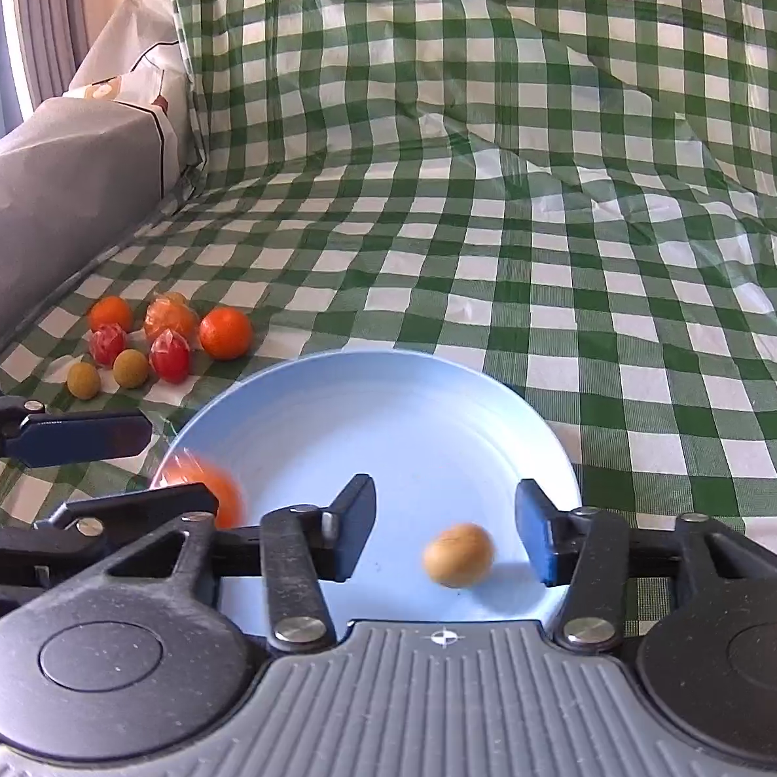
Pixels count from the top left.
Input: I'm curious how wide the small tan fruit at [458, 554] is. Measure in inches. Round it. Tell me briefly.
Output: Something like 1 inch.
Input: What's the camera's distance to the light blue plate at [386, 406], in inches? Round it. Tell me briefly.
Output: I'd estimate 11 inches.
